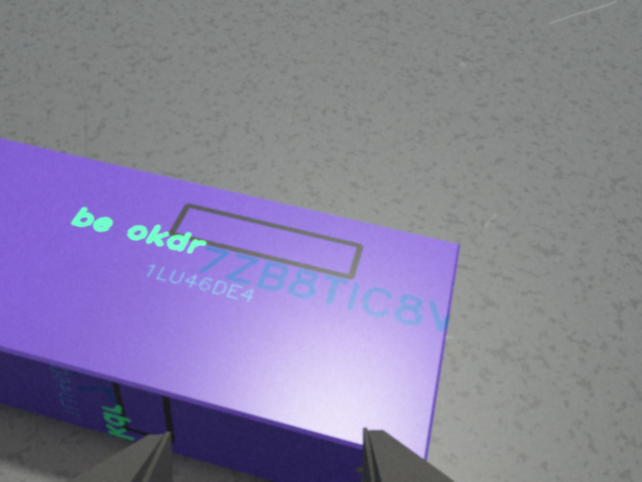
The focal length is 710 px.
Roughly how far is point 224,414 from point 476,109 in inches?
7.56

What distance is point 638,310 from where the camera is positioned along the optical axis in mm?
228

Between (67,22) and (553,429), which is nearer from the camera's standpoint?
(553,429)

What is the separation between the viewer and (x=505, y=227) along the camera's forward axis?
0.822 feet

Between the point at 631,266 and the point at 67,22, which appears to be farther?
the point at 67,22

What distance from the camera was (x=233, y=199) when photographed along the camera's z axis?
20.8cm

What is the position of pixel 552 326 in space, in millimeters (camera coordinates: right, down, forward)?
(72, 27, 220)

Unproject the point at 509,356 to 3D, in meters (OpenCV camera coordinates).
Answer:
(0.056, 0.034, 0.211)

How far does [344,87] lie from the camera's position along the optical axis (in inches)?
12.01

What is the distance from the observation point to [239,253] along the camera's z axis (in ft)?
0.632

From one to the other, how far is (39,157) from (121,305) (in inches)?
2.62

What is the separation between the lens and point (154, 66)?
1.000 ft

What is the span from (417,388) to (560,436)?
0.053m

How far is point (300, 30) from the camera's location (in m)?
0.337

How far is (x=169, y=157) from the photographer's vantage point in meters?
0.263

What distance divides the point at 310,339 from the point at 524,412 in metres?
0.068
